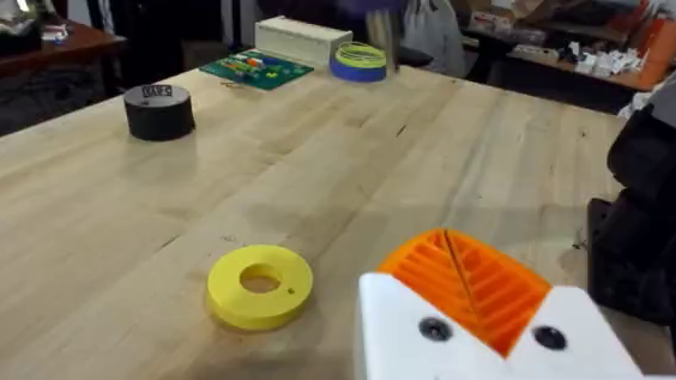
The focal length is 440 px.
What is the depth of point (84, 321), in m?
0.334
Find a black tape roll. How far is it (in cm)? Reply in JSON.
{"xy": [160, 110], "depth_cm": 55.7}
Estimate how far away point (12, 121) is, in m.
2.308
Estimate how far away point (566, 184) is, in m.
0.599
